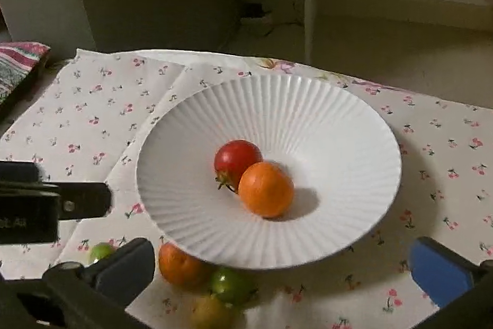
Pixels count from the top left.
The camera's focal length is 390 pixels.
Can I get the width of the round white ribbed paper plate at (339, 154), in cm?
Roughly 20.6 cm
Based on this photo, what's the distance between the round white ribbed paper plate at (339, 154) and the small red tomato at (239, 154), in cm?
Roughly 8.6 cm
